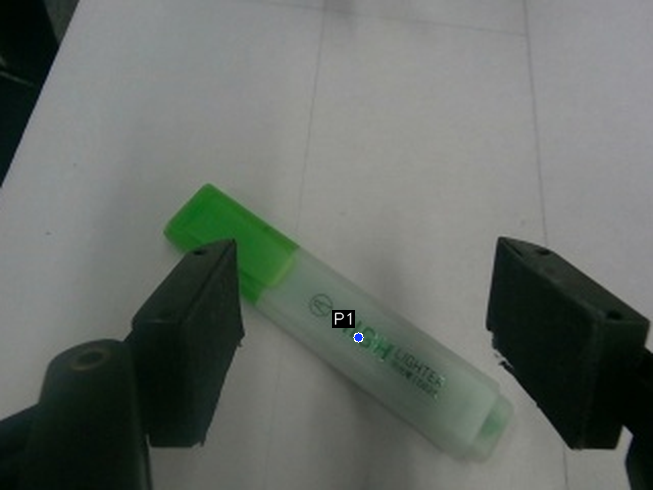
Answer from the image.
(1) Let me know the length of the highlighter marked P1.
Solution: Roughly 120 mm
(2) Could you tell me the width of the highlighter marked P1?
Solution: Roughly 24 mm
